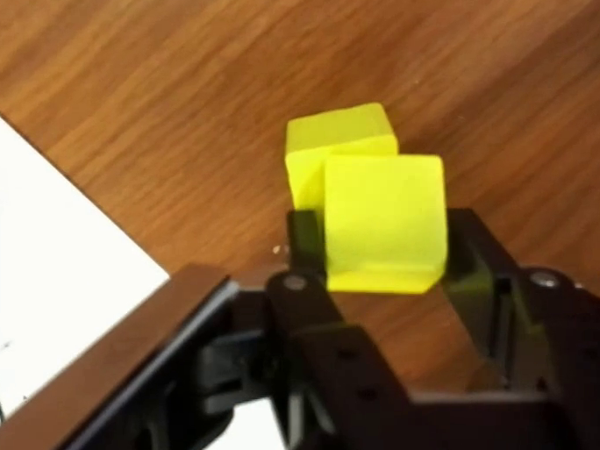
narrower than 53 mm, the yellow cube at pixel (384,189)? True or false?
True
